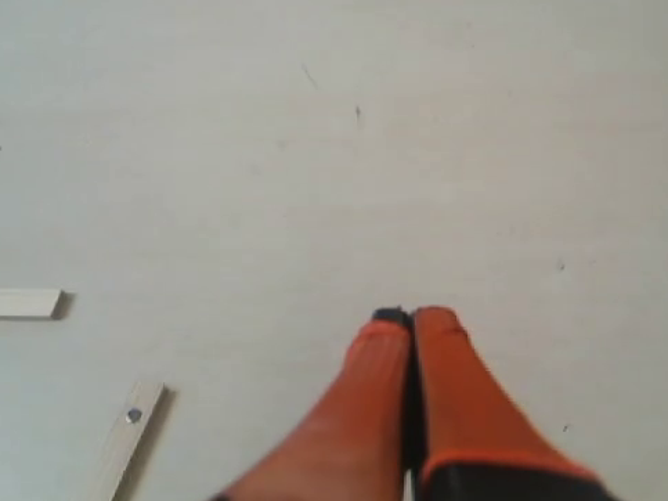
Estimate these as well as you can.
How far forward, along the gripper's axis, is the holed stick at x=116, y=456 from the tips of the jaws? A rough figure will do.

About 178 mm

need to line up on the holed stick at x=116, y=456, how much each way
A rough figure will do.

Left 150 mm and down 183 mm

